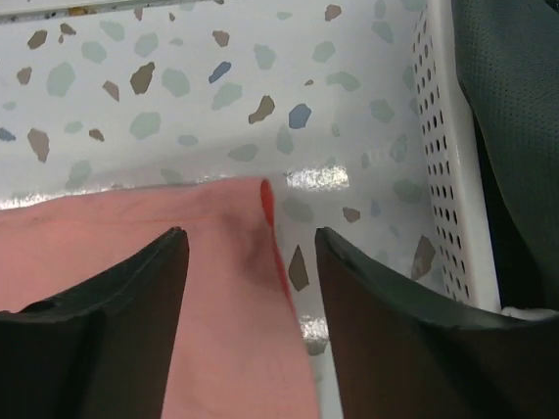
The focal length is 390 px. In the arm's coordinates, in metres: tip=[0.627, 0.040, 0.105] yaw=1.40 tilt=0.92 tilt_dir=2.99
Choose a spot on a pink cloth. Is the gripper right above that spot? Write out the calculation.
Pink cloth: pixel (240, 360)
Going straight down, the gripper lands at: (255, 226)
Offset right in the image: about -0.009 m
Offset up in the image: about -0.082 m
Image right, in the arm's axes = (cos(yaw), sin(yaw)) = (cos(1.40), sin(1.40)) = (0.170, 0.985)
Image up, in the arm's axes = (-sin(yaw), cos(yaw)) = (-0.985, 0.170)
Move = offset right * image right + offset up * image up = -0.009 * (0.170, 0.985) + (-0.082) * (-0.985, 0.170) = (0.079, -0.023) m
Target = tip + move = (0.627, 0.040) + (0.079, -0.023) = (0.706, 0.017) m
Length of the move = sqrt(0.079^2 + (-0.023)^2) = 0.082 m
Lined up (within 0.02 m)? 0.082 >= 0.02, so no
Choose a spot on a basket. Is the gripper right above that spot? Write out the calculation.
Basket: pixel (457, 201)
Going straight down, the gripper lands at: (255, 226)
Offset right in the image: about 0.079 m
Offset up in the image: about 0.014 m
Image right, in the arm's axes = (cos(yaw), sin(yaw)) = (cos(1.40), sin(1.40)) = (0.170, 0.985)
Image up, in the arm's axes = (-sin(yaw), cos(yaw)) = (-0.985, 0.170)
Move = offset right * image right + offset up * image up = 0.079 * (0.170, 0.985) + 0.014 * (-0.985, 0.170) = (0.000, 0.080) m
Target = tip + move = (0.627, 0.040) + (0.000, 0.080) = (0.627, 0.120) m
Length of the move = sqrt(0.000^2 + 0.080^2) = 0.080 m
Lined up (within 0.02 m)? 0.080 >= 0.02, so no
